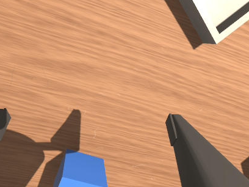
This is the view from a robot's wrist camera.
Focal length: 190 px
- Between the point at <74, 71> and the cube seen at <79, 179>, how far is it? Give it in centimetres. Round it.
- 12 cm
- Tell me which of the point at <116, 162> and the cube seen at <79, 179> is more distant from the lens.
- the point at <116, 162>
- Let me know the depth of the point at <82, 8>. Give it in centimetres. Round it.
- 20 cm
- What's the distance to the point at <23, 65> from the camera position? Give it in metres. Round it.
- 0.20 m
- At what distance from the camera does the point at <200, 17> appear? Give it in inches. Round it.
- 8 in
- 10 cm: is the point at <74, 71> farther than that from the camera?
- yep
